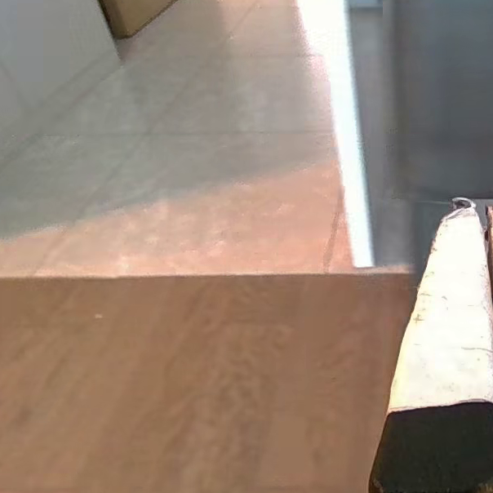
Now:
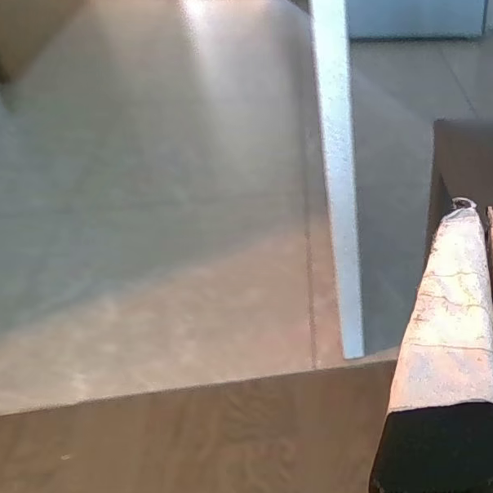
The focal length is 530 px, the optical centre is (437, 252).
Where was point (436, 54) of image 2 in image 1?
out of view
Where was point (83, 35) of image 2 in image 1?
[194, 4]
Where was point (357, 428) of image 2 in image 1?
[351, 325]
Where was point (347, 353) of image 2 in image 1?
[357, 263]
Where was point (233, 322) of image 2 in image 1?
[262, 228]
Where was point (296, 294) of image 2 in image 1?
[324, 211]
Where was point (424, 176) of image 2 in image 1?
hidden
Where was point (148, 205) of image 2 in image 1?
[214, 134]
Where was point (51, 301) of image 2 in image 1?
[117, 200]
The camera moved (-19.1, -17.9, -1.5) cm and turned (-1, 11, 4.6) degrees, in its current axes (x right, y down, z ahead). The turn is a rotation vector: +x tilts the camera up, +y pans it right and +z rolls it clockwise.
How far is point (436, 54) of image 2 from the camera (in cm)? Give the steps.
In image 1: out of view, so can't triangulate
Estimated depth ≈ 222.2 cm
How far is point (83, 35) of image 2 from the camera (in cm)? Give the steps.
In image 1: (194, 4)
Lens distortion: too large to triangulate
Estimated depth ≈ 212.2 cm
